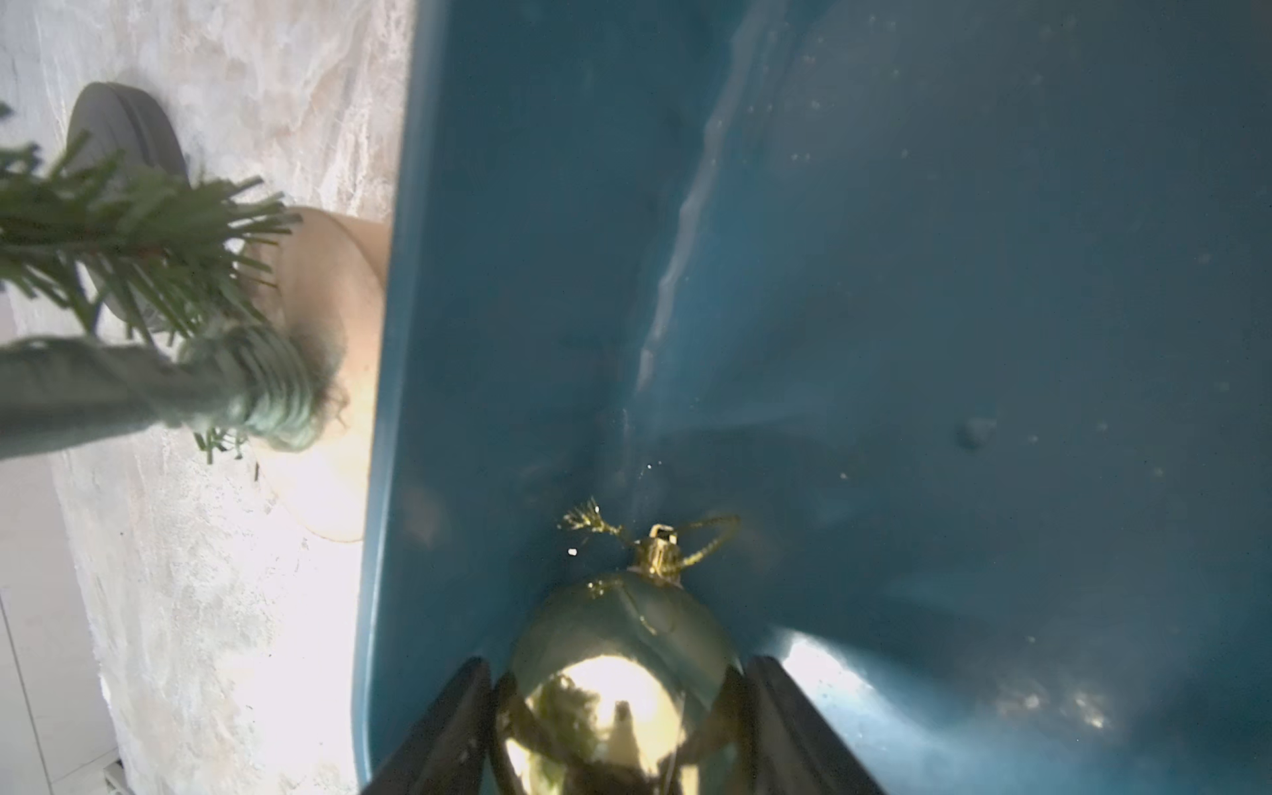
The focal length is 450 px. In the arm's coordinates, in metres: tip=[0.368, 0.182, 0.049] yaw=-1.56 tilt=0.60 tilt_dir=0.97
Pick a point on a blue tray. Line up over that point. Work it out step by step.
Blue tray: pixel (895, 275)
Where the gripper would land: (620, 673)
Offset right in the picture ≈ 0.045 m
Offset up in the picture ≈ 0.078 m
Picture right, in the arm's axes = (cos(yaw), sin(yaw)) = (cos(-1.56), sin(-1.56)) = (0.011, -1.000)
Picture up, in the arm's axes = (-sin(yaw), cos(yaw)) = (1.000, 0.011)
Move = offset right × picture right + offset up × picture up = 0.045 × (0.011, -1.000) + 0.078 × (1.000, 0.011) = (0.078, -0.044) m
Goal = tip + move = (0.368, 0.182) + (0.078, -0.044) = (0.446, 0.138) m
Distance to move = √(0.078² + (-0.044)²) = 0.090 m
Lined up before the move (within 0.02 m)? 0.090 ≥ 0.02, so no
